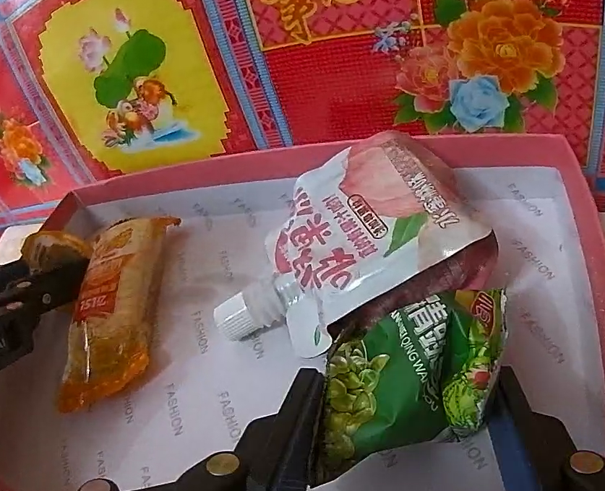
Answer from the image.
[INFO] the spot at pixel [148, 406] depth estimate: 16.1 centimetres.
[INFO] larger camera distance the white pouch at [359, 241] or the green bag at [410, 380]: The white pouch.
[INFO] sensor-to-spot at pixel [545, 437] distance: 7.3 centimetres.
[INFO] the spot at pixel [166, 209] z-depth: 23.6 centimetres.
